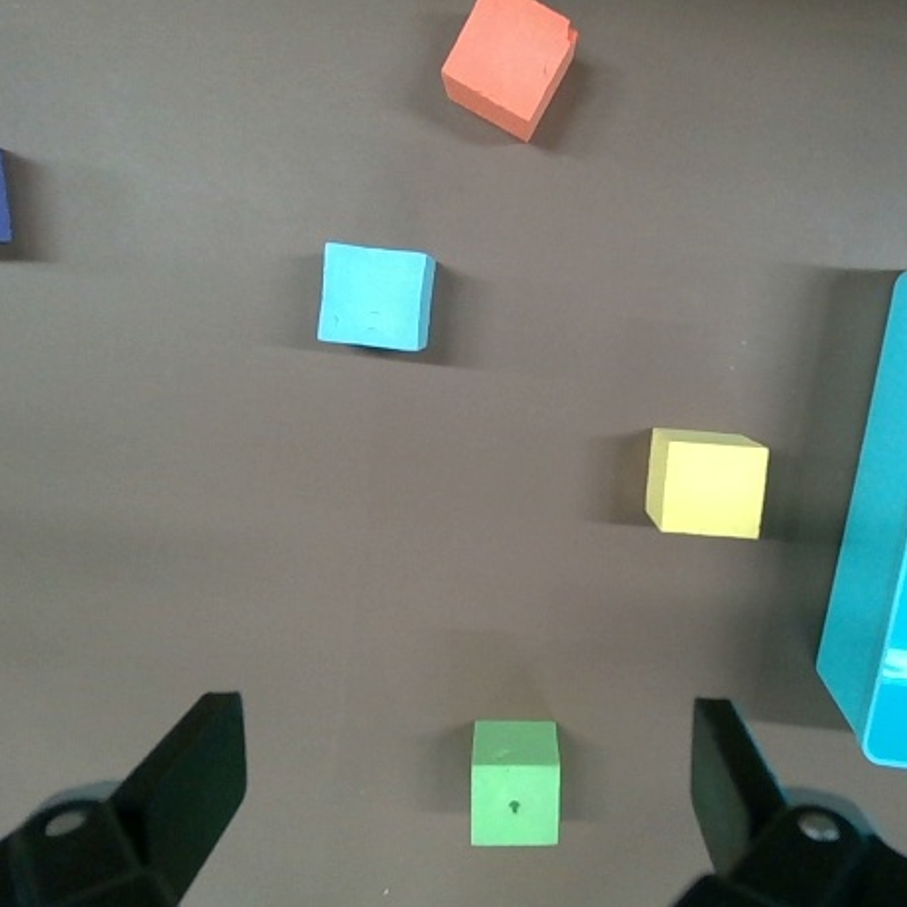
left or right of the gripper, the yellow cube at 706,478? right
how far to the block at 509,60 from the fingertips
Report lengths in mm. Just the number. 405
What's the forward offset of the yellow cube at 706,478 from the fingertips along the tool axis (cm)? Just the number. 31.6
